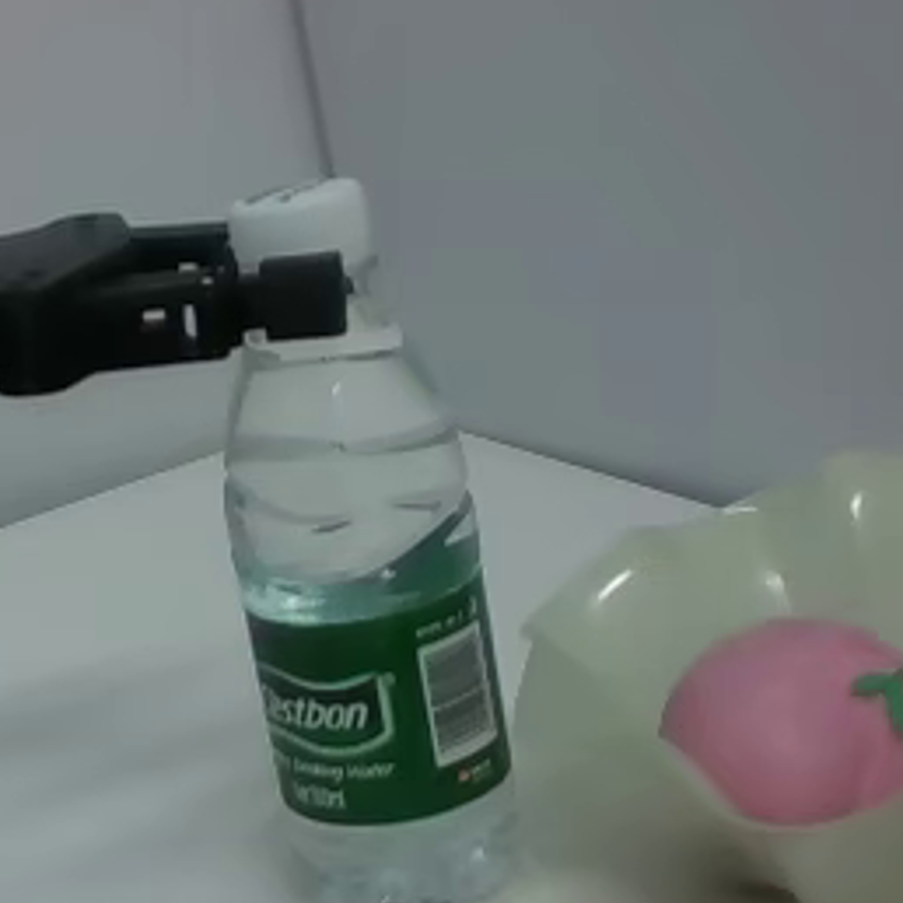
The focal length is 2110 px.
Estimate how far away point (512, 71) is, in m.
0.789
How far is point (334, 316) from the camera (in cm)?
48.3
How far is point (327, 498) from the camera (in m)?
0.494
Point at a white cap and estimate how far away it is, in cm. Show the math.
Pixel: (316, 218)
Endpoints: (232, 227), (369, 227)
Apparent size = 369 − 232 = 137 px
Real size ≈ 3.1 cm
Depth = focal length × real size ÷ apparent size = 2110 × 3.1 ÷ 137 = 47.7 cm
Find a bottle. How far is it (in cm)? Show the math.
Pixel: (348, 481)
Endpoints: (240, 576), (477, 529)
Apparent size = √((477 − 240)² + (576 − 529)²) = 242 px
Real size ≈ 5.9 cm
Depth = focal length × real size ÷ apparent size = 2110 × 5.9 ÷ 242 = 51.4 cm
